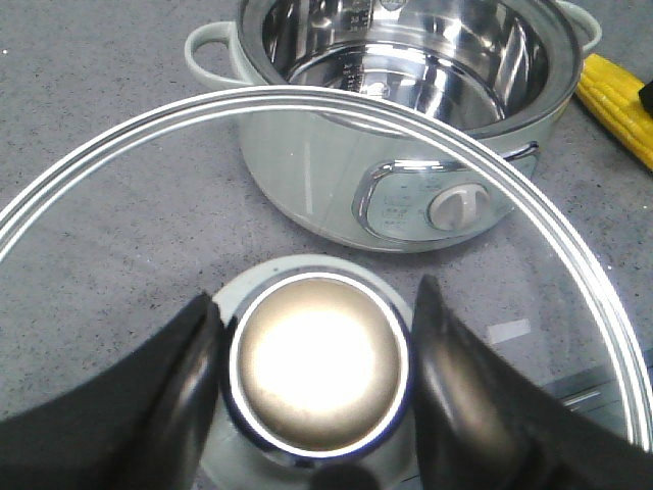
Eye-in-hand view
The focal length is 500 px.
**Question:** Tell me the distance between the camera and the pot at column 408, row 133.
**Answer:** 19.3 cm.

**Question:** What depth would a depth sensor at the camera report for the lid at column 153, row 133?
**Answer:** 17.3 cm.

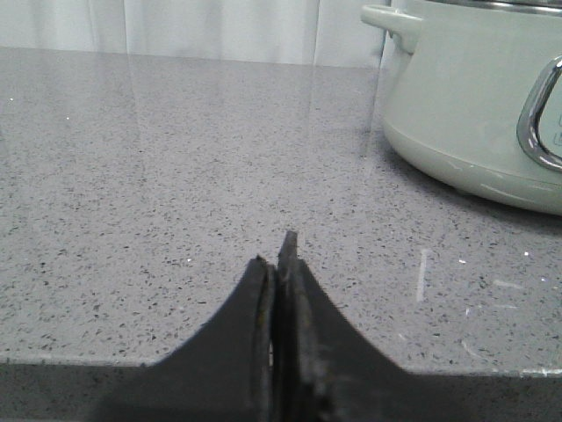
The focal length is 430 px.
**Question:** Tell me the distance between the camera and the counter at column 176, row 176.
**Answer:** 33.6 cm.

**Question:** What depth would a depth sensor at the camera report for the point at column 88, row 235?
**Answer:** 25.9 cm.

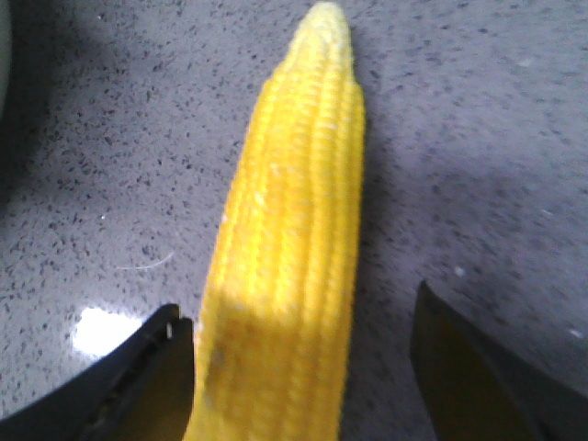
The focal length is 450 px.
**Question:** Tell me the distance between the camera and the corn at column 289, row 266.
**Answer:** 13.5 cm.

**Question:** What depth would a depth sensor at the camera report for the point at column 36, row 292?
**Answer:** 18.5 cm.

